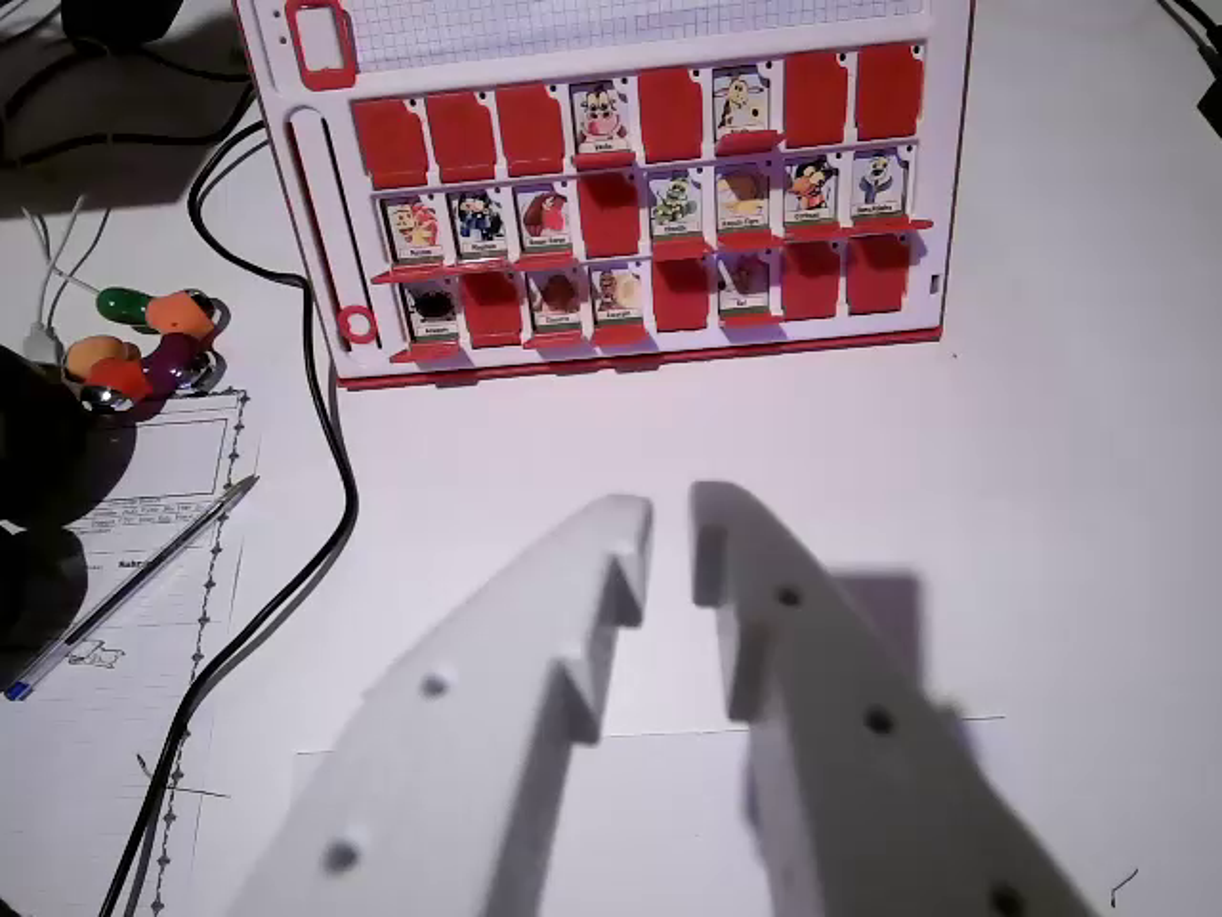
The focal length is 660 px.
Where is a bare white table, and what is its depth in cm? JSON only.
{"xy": [1070, 499], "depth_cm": 29.9}
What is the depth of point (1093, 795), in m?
0.254
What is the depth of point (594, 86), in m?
0.289
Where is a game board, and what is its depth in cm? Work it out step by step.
Position in the image: (631, 191)
Edge pixels: (285, 193), (953, 193)
Size in pixels = 953 - 285 = 668 px
Actual size: about 30.6 cm
Depth = focal length * actual size / size in pixels = 660 * 30.6 / 668 = 30.2 cm
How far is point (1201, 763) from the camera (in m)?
0.254
